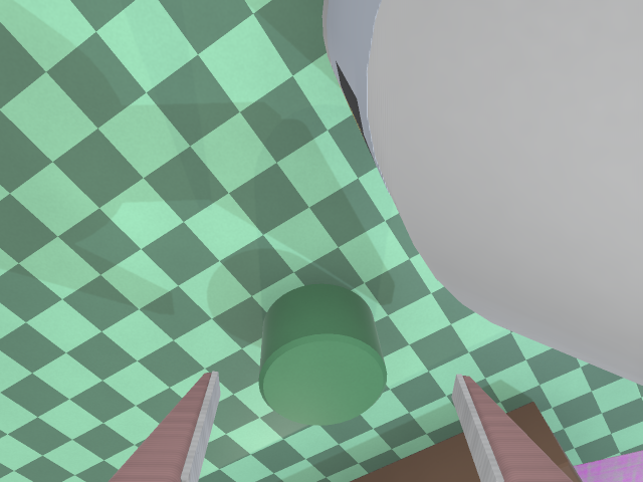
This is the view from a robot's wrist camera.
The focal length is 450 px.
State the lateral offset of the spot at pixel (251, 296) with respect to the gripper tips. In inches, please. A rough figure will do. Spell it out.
left: one inch
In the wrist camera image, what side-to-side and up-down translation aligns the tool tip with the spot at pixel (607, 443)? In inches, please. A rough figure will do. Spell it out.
right: five inches, then down: three inches
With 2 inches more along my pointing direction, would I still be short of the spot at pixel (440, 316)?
no
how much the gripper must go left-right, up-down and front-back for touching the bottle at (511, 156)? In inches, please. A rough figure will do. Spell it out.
right: zero inches, then up: three inches, then back: three inches
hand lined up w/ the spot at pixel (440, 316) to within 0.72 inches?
no
